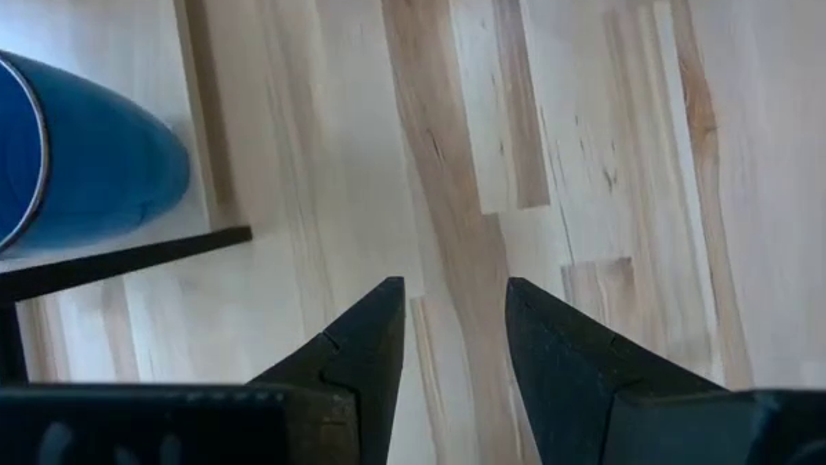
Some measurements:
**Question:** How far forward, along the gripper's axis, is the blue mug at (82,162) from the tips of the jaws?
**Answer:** 8.2 centimeters.

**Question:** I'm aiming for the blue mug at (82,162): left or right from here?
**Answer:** Left.

